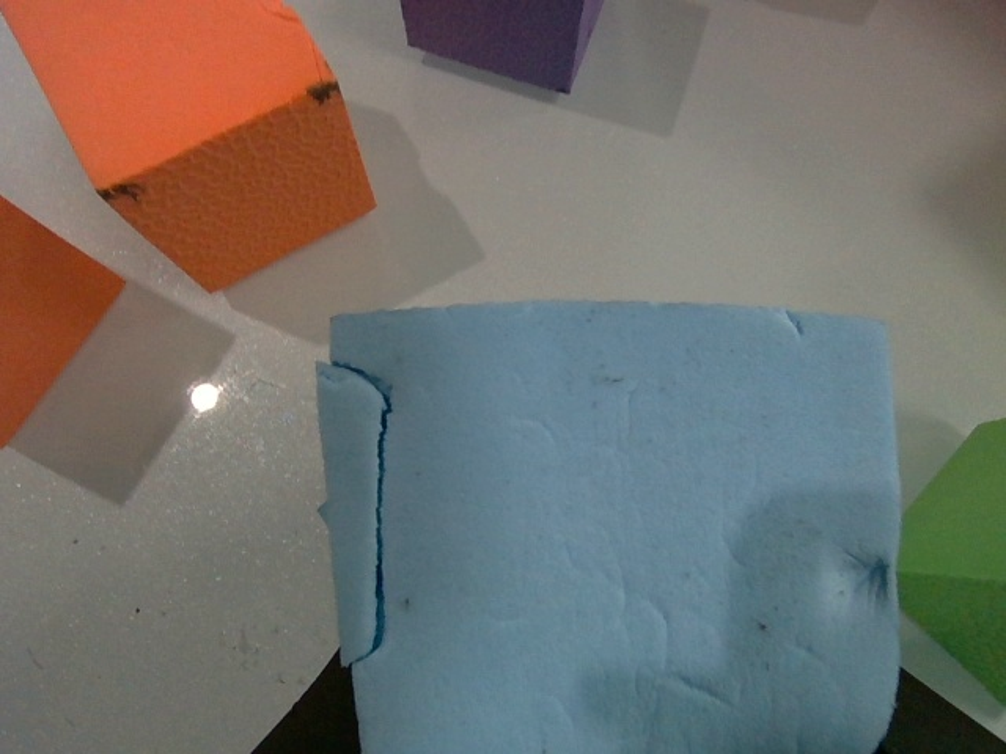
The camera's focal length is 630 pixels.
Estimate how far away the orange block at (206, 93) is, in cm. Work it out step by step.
Actual span: about 5.8 cm
Edges: (81, 161), (311, 38)
Span in pixels = sqrt((311 - 81)^2 + (161 - 38)^2) = 261 px
Distance = focal length * actual span / span in pixels = 630 * 5.8 / 261 = 14.0 cm
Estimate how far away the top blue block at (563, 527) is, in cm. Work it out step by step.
Actual span: about 5.8 cm
Edges: (327, 527), (899, 527)
Span in pixels = 899 - 327 = 572 px
Distance = focal length * actual span / span in pixels = 630 * 5.8 / 572 = 6.4 cm
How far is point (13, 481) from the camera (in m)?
0.182
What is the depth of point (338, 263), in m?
0.201
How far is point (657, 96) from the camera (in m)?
0.222
